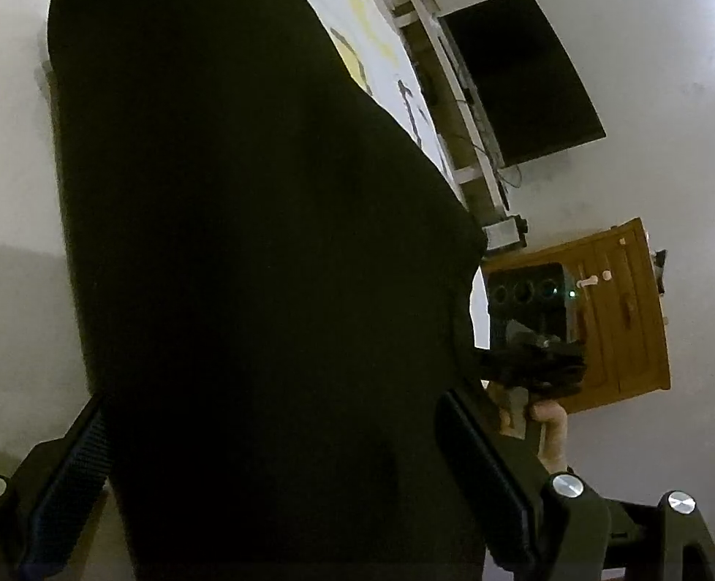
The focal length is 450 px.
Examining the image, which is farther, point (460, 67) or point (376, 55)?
point (460, 67)

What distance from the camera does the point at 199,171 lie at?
0.307 feet

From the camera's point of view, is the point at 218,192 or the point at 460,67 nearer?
the point at 218,192

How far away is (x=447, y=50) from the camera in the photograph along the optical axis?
1.889m

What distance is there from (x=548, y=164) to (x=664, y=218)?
2.118ft

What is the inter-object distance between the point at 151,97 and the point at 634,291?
1760mm

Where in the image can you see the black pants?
(232, 194)

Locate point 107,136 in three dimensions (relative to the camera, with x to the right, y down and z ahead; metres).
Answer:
(-0.060, -0.038, 0.093)

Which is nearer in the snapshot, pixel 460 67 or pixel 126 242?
pixel 126 242

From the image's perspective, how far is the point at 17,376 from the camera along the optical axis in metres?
0.081

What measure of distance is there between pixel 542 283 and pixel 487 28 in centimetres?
196.3

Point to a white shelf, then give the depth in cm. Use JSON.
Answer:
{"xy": [430, 28], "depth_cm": 186.0}

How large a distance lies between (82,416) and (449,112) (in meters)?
2.002

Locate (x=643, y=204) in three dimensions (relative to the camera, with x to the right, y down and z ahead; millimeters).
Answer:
(1384, -382, 1794)

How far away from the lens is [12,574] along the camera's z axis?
0.040 metres

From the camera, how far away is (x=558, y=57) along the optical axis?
168.3cm

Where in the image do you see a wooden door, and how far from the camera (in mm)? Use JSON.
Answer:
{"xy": [604, 313], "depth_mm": 1514}

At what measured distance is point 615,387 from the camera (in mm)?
1489

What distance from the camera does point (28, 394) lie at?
83mm

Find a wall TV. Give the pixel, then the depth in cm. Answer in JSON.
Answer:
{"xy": [526, 77], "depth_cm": 175.3}

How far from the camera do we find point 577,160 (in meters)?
1.905
